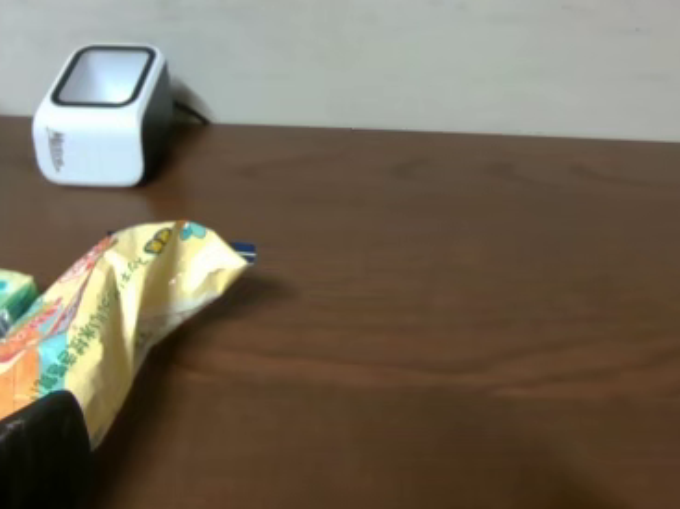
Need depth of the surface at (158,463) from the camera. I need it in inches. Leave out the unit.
11.3
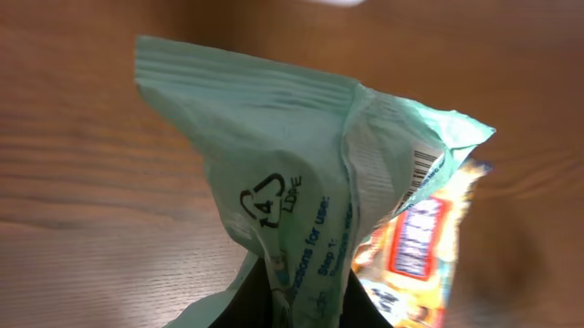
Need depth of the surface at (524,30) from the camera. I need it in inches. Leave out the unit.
14.8
